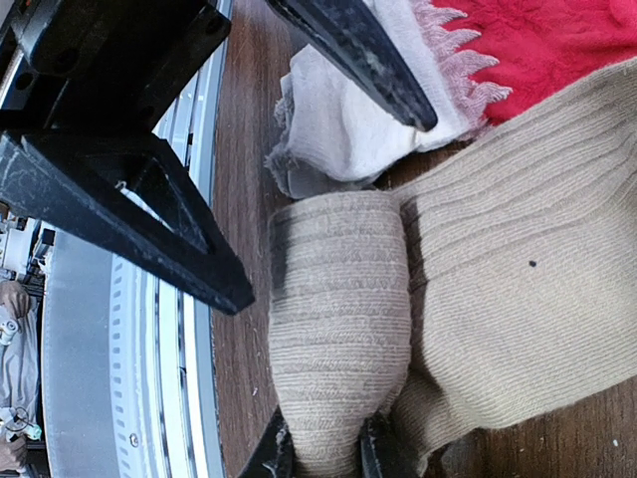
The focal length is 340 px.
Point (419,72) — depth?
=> approx. 3.6 inches
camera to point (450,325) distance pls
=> approx. 2.9 inches
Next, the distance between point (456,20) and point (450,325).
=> approx. 3.8 inches
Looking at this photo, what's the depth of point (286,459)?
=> approx. 2.5 inches
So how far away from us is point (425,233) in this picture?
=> approx. 3.4 inches
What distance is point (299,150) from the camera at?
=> approx. 4.6 inches
